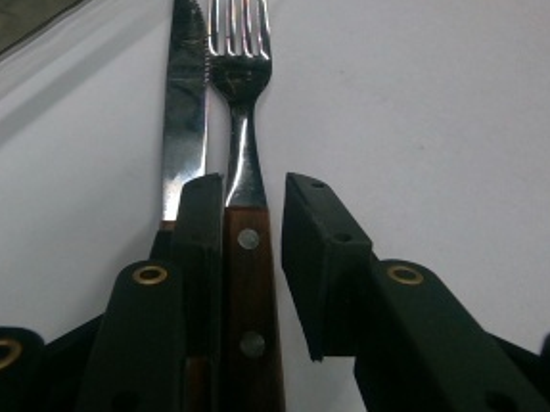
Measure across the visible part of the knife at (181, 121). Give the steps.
Real span ~ 1.4 cm
Opposite edges: (164, 120), (206, 124)
Span in the image = sqrt((206 - 164)**2 + (124 - 120)**2) = 42 px
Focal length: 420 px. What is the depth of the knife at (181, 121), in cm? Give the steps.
Depth = focal length * real span / span in the image = 420 * 1.4 / 42 = 14.0 cm
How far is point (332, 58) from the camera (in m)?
0.16
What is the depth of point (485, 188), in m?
0.13
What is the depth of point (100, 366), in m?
0.05
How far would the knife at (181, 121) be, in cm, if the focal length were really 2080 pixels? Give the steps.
Depth = focal length * real span / span in the image = 2080 * 1.4 / 42 = 69.3 cm
